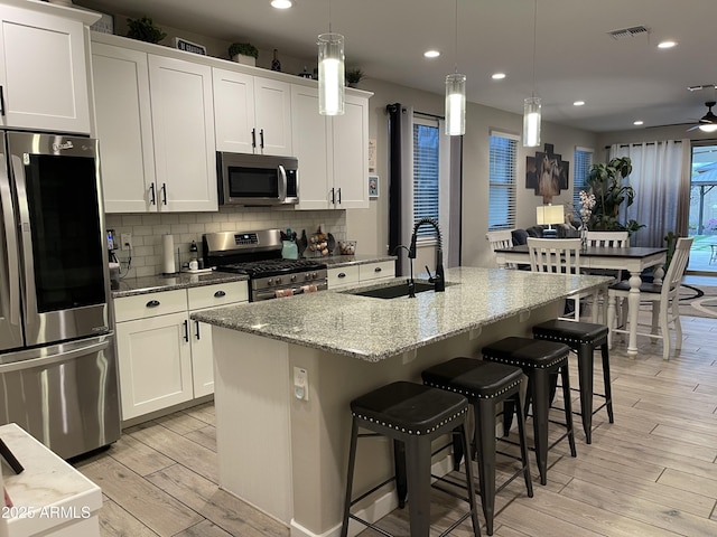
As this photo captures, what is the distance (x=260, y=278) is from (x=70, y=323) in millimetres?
1367

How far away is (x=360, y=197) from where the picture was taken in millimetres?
5156

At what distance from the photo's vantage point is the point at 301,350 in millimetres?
2055

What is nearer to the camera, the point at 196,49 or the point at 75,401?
the point at 75,401

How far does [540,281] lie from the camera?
327cm

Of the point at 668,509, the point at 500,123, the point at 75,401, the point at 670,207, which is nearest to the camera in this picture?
the point at 668,509

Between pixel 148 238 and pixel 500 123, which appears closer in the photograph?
pixel 148 238

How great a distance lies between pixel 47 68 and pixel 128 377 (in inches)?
70.2

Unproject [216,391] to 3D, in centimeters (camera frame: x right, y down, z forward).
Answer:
(-68, 59, 254)

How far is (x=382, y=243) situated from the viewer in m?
5.91

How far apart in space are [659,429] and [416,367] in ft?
5.92

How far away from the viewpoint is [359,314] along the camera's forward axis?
234cm

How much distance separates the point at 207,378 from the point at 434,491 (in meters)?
1.83

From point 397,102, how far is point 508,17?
217cm

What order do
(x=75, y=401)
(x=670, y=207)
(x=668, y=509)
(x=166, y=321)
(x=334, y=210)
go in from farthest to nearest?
(x=670, y=207), (x=334, y=210), (x=166, y=321), (x=75, y=401), (x=668, y=509)

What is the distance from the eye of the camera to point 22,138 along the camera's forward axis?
259 cm

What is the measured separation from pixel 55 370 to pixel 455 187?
5009 millimetres

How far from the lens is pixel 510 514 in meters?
2.37

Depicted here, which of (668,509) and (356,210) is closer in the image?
(668,509)

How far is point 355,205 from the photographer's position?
5.13 meters

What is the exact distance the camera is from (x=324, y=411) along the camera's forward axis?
2051 mm

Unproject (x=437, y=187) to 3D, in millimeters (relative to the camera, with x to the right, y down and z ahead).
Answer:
(975, -1002, 6559)

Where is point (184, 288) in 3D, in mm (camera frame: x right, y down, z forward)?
(-1134, 128, 3461)
